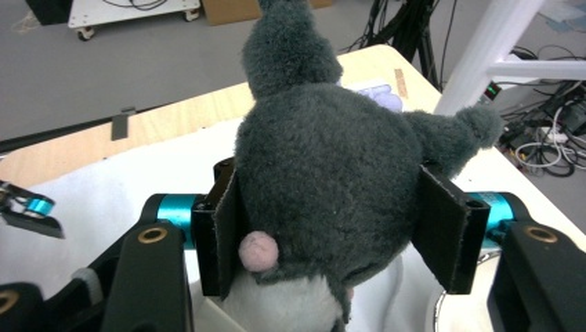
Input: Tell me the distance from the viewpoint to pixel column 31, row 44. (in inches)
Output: 61.7
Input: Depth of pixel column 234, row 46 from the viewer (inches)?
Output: 60.2
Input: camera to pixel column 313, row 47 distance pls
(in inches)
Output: 3.3
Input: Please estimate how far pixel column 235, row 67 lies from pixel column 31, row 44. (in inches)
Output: 44.1
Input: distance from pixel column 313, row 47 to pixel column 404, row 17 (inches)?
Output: 49.0
